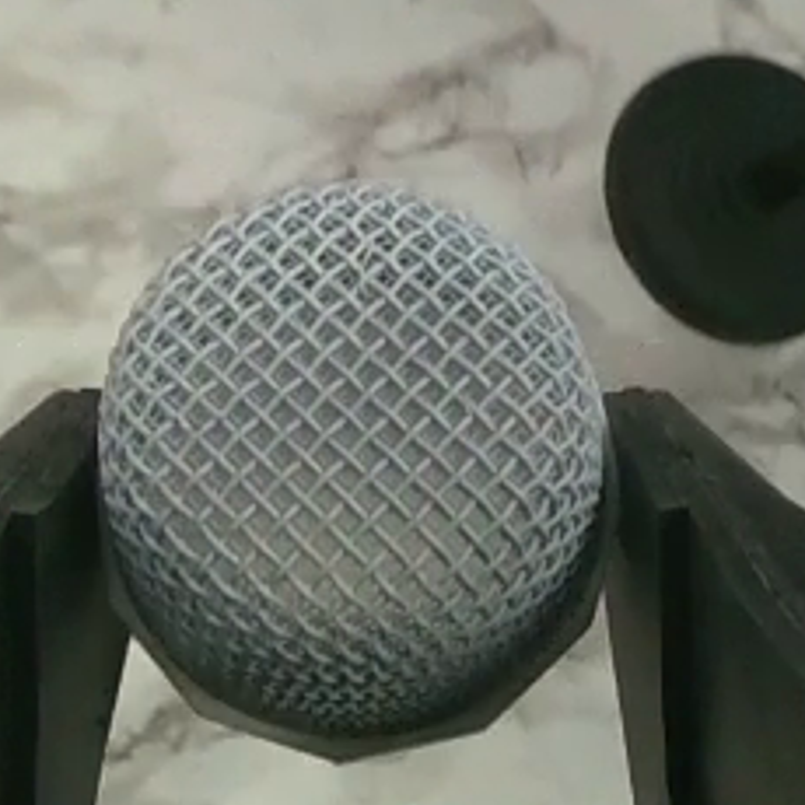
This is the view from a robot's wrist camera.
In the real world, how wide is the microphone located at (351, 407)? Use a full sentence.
In reality, the microphone located at (351, 407) is 1.7 inches wide.
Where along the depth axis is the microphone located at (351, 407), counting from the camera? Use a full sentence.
The photo places the microphone located at (351, 407) at a depth of 4.6 inches.
